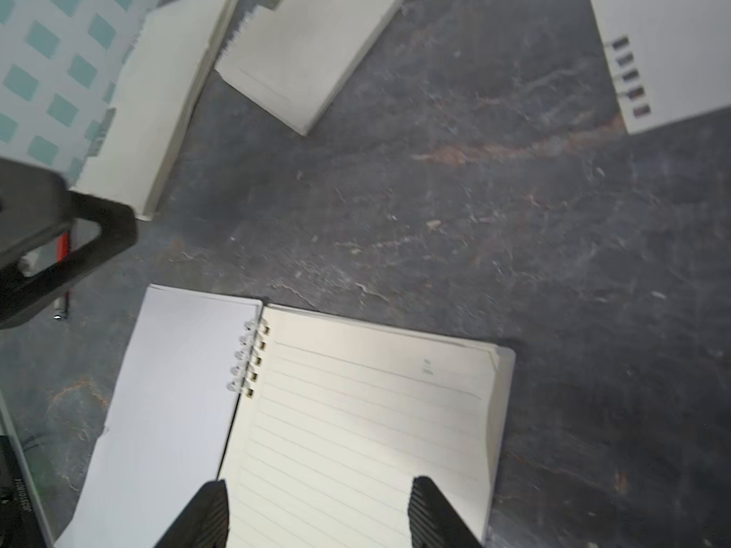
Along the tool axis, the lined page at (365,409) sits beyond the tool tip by 8.8 cm.
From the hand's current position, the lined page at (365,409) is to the right.
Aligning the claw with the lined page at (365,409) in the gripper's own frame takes 2.5 cm to the right and 4.3 cm down.
